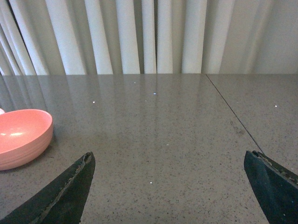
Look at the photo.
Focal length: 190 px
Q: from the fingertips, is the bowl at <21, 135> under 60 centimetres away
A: Yes.
